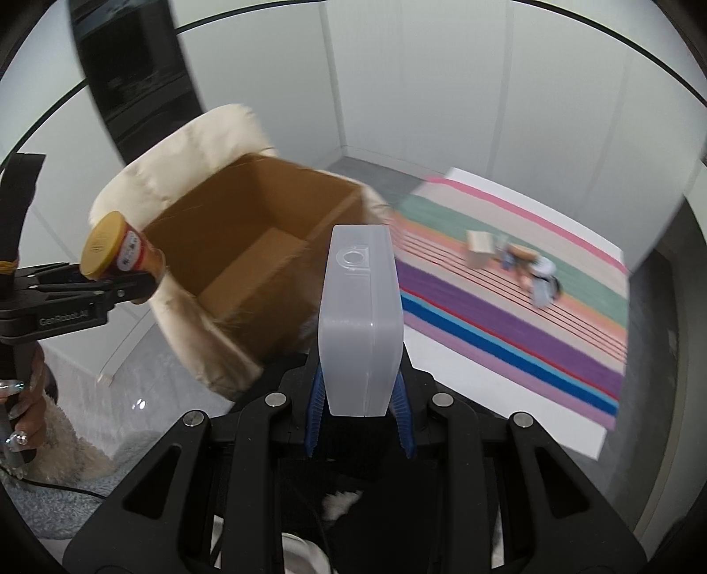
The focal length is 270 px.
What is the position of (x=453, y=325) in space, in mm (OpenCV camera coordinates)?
(161, 76, 418)

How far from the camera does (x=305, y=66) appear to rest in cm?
101.9

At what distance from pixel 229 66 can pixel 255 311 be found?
105.9 centimetres

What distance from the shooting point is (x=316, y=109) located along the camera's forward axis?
123.9 cm

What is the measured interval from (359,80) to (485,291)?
1258mm

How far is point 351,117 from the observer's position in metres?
1.358

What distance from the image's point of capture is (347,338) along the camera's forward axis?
0.081m

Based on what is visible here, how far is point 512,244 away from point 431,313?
213 millimetres

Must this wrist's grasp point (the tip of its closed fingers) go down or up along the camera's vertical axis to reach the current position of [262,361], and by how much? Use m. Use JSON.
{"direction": "down", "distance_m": 0.082}

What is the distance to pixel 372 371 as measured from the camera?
0.088 m

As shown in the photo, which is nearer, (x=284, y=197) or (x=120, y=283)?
(x=120, y=283)

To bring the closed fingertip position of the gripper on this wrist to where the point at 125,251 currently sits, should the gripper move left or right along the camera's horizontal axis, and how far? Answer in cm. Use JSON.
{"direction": "left", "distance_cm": 16.6}

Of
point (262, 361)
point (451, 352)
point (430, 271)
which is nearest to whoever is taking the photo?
point (262, 361)

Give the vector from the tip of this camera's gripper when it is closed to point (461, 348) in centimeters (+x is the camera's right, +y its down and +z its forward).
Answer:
(16.5, 7.3, 26.4)

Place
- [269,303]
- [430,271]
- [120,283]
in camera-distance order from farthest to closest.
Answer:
1. [430,271]
2. [269,303]
3. [120,283]

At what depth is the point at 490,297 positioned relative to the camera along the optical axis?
0.437 m

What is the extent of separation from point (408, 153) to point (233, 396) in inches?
53.56

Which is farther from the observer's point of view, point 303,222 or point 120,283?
point 303,222

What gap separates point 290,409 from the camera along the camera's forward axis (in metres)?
0.075

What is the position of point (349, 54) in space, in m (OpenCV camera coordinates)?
(-0.024, -1.124, 1.023)

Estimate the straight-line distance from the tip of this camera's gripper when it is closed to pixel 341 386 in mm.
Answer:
34

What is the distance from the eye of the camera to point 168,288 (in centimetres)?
45.5

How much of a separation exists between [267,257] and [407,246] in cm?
30.6

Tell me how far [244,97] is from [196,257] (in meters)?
0.823

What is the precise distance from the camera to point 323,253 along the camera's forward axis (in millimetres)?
353

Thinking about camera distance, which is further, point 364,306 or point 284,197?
point 284,197

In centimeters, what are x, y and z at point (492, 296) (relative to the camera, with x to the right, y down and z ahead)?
(24.3, 3.2, 43.8)
